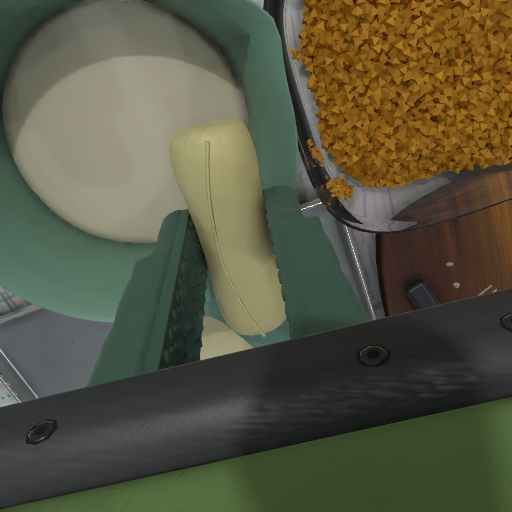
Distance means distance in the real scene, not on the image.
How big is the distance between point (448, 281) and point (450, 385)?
286 millimetres

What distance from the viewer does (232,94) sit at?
0.824 feet

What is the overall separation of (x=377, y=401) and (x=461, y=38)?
248mm

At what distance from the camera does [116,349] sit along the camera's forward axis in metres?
0.105

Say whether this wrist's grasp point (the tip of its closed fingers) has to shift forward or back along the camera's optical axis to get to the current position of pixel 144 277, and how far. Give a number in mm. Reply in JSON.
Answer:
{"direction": "back", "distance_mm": 50}

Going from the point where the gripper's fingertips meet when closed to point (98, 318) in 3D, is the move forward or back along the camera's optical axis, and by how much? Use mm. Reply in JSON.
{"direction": "forward", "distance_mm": 56}

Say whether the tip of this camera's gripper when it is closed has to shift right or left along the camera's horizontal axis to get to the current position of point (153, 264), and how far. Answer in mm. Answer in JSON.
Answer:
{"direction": "left", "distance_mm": 22}

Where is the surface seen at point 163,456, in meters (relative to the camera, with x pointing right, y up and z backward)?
(-0.012, -0.026, -0.061)

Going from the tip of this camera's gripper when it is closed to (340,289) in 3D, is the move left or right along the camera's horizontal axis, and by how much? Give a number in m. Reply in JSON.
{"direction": "right", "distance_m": 0.027}

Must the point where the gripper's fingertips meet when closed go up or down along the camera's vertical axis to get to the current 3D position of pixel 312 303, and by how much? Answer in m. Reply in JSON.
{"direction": "down", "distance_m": 0.022}

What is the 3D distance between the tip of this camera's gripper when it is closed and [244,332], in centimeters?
4.3

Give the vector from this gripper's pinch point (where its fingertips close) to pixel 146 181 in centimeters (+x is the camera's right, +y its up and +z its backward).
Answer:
(-5.3, 3.1, -8.4)

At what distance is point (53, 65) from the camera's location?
24.0 cm

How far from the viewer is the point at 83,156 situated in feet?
0.855

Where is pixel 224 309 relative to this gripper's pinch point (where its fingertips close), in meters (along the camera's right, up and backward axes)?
(-0.004, -0.032, -0.001)

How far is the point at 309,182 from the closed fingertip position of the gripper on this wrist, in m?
0.133

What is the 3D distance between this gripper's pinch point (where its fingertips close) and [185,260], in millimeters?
41

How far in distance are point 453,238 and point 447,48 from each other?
119 millimetres

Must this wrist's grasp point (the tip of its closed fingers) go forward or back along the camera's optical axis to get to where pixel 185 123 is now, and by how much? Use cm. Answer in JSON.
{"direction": "forward", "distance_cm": 7.1}

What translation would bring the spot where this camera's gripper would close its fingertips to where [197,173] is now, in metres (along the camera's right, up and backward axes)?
(-0.011, 0.016, 0.028)
